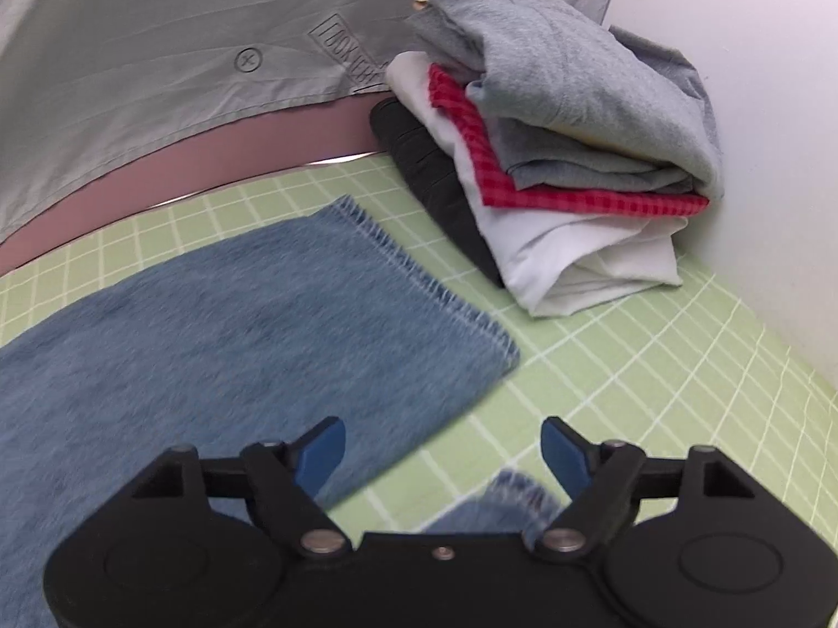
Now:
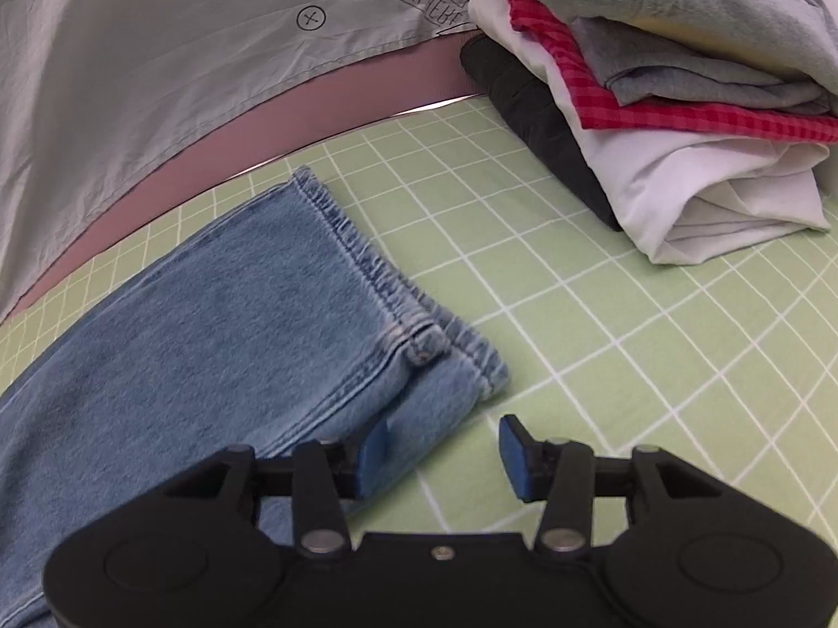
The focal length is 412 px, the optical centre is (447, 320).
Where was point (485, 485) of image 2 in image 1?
[418, 489]
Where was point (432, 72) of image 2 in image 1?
[343, 128]
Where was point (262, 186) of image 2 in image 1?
[183, 222]
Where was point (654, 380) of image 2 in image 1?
[536, 406]
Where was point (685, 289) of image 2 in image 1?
[557, 336]
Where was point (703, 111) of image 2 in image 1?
[583, 196]
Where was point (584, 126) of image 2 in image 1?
[484, 203]
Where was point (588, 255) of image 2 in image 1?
[478, 307]
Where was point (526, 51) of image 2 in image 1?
[438, 126]
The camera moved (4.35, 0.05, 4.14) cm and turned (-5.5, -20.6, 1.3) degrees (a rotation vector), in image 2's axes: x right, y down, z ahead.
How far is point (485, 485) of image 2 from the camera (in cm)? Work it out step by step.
Match in image 1: (418, 489)
Lens distortion: too large to triangulate
Depth ≈ 15.8 cm
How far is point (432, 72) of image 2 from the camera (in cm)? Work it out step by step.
Match in image 1: (343, 128)
Lens distortion: too large to triangulate
Depth ≈ 37.4 cm
